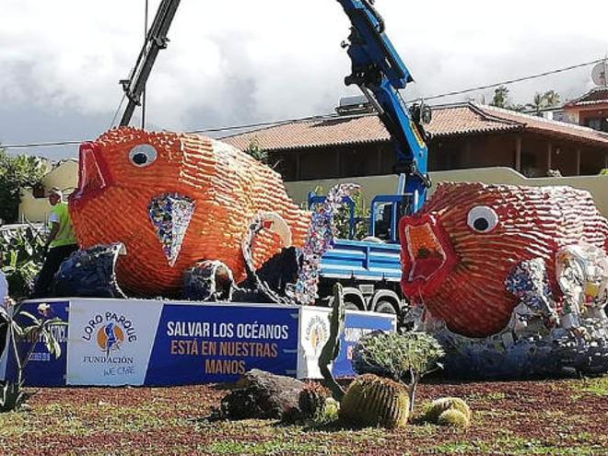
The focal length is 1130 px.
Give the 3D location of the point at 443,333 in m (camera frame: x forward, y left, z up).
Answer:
(15.77, -1.94, -1.48)

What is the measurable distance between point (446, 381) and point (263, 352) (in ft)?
8.21

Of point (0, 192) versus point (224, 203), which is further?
point (0, 192)

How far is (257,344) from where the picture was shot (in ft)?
50.2

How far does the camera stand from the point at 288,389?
11272 mm

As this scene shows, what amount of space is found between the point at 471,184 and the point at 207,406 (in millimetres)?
5646

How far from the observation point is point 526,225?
50.8 feet

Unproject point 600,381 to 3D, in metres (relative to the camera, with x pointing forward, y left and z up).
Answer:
(15.04, -3.93, -2.04)

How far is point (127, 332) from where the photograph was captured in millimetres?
15028

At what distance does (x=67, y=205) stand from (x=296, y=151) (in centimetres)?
3132

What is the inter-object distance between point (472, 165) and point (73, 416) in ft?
110

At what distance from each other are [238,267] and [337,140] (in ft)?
98.7

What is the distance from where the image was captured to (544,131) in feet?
137

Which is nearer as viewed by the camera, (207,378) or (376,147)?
(207,378)

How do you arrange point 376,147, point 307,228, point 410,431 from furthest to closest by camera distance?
1. point 376,147
2. point 307,228
3. point 410,431

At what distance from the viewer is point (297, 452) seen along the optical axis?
8.86m

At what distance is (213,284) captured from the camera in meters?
16.4

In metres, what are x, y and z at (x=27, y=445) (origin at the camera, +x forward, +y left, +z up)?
(9.47, 2.33, -1.83)

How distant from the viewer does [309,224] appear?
716 inches

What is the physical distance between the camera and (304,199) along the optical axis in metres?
42.2

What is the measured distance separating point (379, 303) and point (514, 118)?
23.6 meters

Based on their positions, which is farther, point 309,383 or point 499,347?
point 499,347

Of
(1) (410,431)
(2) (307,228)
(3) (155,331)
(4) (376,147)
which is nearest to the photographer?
(1) (410,431)
